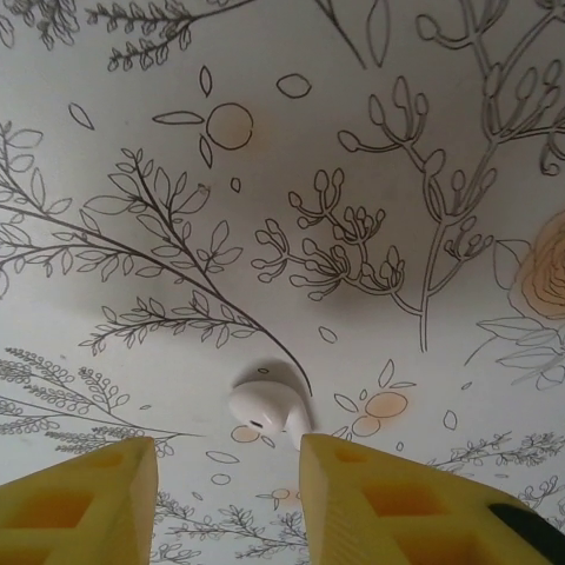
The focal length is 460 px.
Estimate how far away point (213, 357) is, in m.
0.119
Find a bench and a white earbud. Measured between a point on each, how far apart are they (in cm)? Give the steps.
Bench: at (79, 128), depth ≈ 8.6 cm
White earbud: at (264, 405), depth ≈ 11.8 cm
Offset across the image ≈ 7.1 cm
Depth offset = 11.8 - 8.6 = 3.2 cm
Total distance = √(offset across the image² + depth offset²) = √(7.1² + 3.2²) = 7.8 cm
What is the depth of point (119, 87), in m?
0.083
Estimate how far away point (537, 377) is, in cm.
13.5
